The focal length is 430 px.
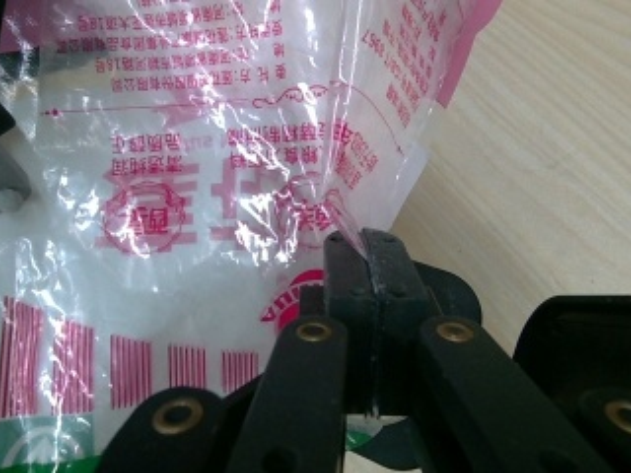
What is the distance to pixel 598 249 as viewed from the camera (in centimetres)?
22.0

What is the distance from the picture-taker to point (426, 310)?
0.266ft

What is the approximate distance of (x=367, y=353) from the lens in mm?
82

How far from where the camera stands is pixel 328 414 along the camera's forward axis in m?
0.06

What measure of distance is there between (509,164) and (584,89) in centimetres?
6.1

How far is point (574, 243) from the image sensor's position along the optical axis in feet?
0.73

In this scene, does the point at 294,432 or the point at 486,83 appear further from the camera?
the point at 486,83

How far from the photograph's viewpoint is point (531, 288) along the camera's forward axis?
0.22 metres

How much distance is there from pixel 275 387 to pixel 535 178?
0.23m

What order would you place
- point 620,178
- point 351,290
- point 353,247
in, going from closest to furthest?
point 351,290 < point 353,247 < point 620,178

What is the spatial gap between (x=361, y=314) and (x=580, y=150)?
21.5 centimetres

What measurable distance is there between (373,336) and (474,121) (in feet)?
0.69

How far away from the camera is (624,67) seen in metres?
0.24

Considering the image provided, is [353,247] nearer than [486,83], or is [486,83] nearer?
[353,247]

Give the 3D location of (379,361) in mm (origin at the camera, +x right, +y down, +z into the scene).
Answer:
(12, 24, 81)

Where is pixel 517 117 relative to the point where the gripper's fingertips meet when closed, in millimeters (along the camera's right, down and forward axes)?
(107, -78, 134)

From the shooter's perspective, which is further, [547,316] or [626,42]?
[626,42]

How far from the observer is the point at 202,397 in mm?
60

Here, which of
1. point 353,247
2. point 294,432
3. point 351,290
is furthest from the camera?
point 353,247

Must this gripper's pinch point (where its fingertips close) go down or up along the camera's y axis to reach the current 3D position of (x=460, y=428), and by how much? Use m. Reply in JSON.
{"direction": "down", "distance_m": 0.017}

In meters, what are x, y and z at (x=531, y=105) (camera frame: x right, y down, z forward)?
(0.126, -0.076, 0.246)

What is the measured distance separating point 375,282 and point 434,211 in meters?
0.17

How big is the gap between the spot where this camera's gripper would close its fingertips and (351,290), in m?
0.03

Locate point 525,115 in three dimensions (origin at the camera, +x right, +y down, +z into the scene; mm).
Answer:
(122, -70, 245)

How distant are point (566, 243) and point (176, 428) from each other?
22.9 cm

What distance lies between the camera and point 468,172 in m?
0.25

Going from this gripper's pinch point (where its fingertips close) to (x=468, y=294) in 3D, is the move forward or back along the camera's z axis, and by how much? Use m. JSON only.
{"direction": "forward", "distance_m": 0.042}
